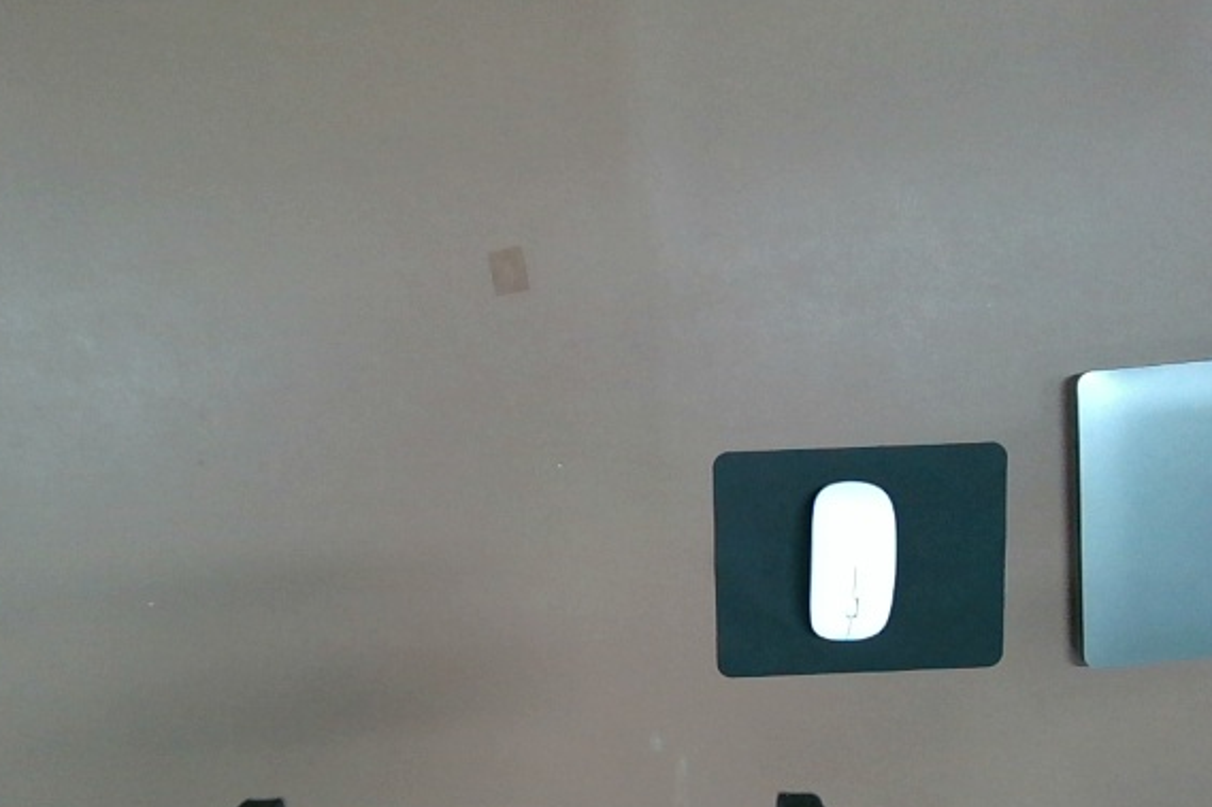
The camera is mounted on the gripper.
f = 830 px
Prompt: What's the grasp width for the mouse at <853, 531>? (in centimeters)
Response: 6.0 cm

